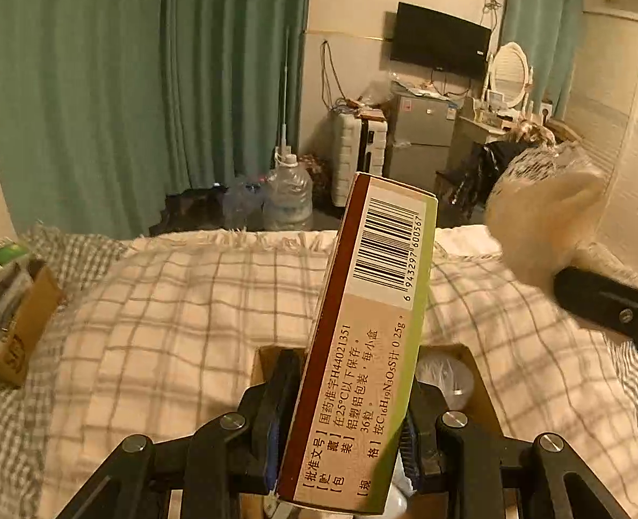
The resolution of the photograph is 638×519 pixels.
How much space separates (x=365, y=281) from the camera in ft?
0.287

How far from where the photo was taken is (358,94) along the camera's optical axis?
2.033m

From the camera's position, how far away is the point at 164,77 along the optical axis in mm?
1745

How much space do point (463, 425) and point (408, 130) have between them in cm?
200.9

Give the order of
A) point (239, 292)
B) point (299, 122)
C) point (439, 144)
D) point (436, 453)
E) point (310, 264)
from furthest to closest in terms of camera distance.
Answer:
point (299, 122) → point (439, 144) → point (310, 264) → point (239, 292) → point (436, 453)

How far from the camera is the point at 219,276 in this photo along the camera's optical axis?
48.7cm

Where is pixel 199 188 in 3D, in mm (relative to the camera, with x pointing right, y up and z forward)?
(-882, 526, 2287)

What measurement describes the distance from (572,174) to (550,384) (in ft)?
1.141

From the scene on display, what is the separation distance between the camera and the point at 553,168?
95mm

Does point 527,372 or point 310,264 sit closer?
point 527,372

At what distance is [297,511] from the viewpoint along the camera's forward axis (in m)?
0.240

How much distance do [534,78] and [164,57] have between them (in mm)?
2714

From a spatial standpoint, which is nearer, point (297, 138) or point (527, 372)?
point (527, 372)

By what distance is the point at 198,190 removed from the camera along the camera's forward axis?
2.252 m

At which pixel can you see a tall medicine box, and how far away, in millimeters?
(369, 332), 83 millimeters

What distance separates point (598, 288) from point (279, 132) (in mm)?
2306

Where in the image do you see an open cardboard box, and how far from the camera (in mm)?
(481,391), 268 mm

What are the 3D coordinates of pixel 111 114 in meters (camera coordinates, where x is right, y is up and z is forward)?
(-0.949, 0.662, 1.178)

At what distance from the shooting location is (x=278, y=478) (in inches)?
2.72
